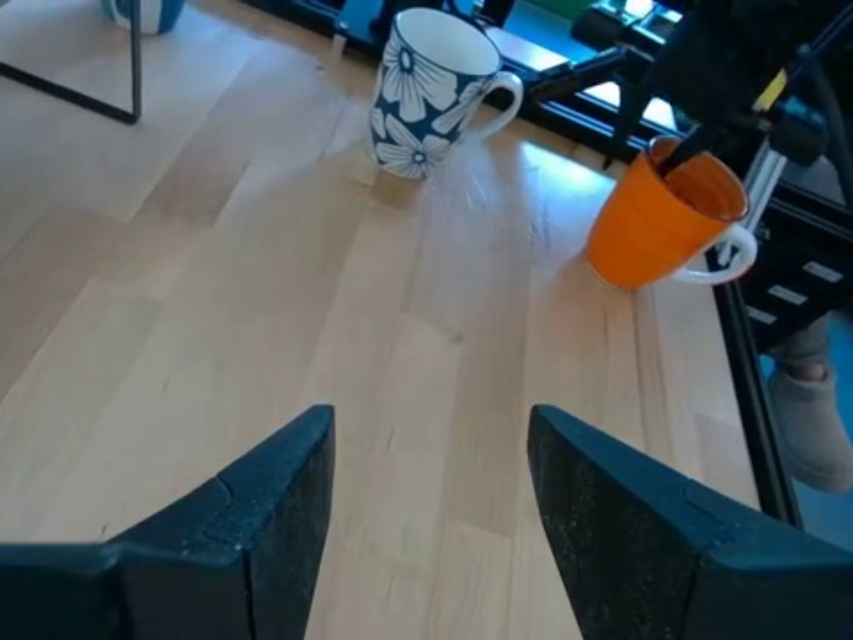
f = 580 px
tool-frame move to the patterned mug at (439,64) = 3.3cm to the right; 9.1cm up; 34.8cm forward
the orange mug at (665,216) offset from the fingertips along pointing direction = 33.5cm
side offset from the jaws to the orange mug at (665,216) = 20.5cm to the right
